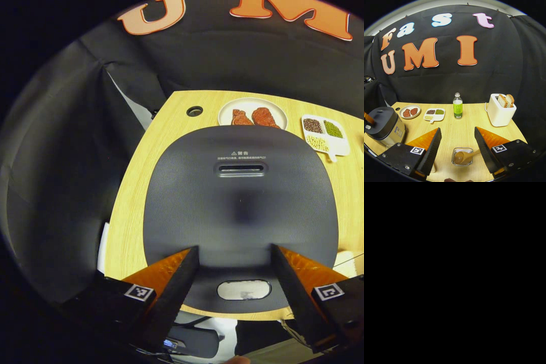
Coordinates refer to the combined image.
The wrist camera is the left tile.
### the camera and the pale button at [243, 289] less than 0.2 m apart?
Yes.

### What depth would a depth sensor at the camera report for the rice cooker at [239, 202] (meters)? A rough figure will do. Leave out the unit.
0.15

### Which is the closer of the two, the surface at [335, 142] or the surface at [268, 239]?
surface at [268, 239]

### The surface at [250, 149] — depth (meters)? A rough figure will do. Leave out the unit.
0.16

